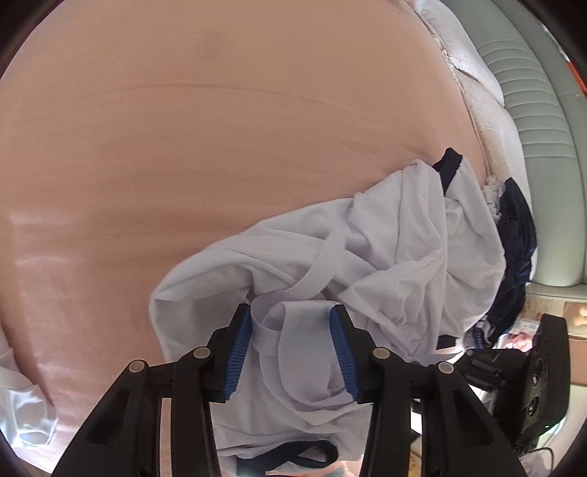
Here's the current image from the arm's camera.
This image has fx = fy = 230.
the peach bed sheet at pixel <183, 146> to pixel <215, 207> dist - 2.4 inches
closest to lens, pixel <120, 205> or pixel <321, 72> - pixel <120, 205>
measured distance pixel <110, 296> to pixel <321, 72> - 12.4 inches
